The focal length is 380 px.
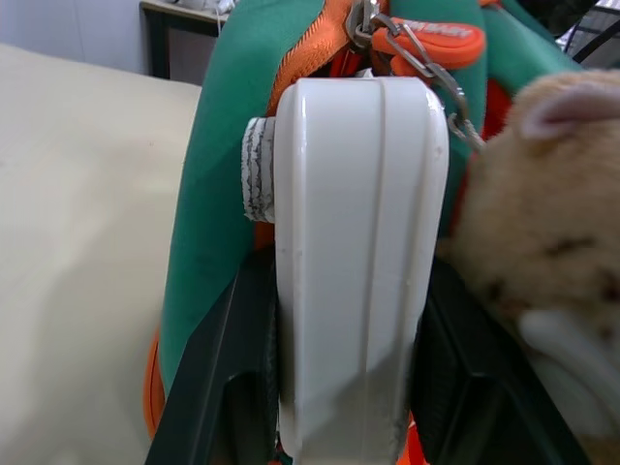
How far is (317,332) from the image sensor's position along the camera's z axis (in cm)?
6.8

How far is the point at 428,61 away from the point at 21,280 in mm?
317

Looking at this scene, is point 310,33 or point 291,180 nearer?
point 291,180

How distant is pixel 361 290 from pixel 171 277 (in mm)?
48

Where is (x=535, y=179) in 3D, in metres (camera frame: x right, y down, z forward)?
(0.041, -0.010, 0.070)

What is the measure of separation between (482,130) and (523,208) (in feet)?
0.14

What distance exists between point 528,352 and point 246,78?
0.08 metres

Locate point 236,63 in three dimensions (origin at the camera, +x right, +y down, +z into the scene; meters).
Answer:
(-0.017, -0.039, 0.088)

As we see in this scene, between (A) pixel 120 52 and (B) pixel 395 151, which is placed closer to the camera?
(B) pixel 395 151

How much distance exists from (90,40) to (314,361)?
0.97 meters

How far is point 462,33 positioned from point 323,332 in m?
0.08

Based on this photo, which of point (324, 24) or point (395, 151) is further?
point (324, 24)

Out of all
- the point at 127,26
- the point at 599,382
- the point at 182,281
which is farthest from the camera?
the point at 127,26

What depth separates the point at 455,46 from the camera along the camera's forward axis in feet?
0.31

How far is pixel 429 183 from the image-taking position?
0.06m

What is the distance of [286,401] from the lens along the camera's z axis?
75 millimetres

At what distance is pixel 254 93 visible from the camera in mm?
85

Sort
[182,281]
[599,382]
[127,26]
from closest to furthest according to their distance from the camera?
1. [599,382]
2. [182,281]
3. [127,26]

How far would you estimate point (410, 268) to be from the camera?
0.07 m

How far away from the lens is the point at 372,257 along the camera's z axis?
2.56 inches

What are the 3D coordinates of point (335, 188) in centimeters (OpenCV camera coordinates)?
(0.4, -0.8, 6.4)

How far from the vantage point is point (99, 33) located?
81.3cm

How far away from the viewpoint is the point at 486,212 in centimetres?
7.3
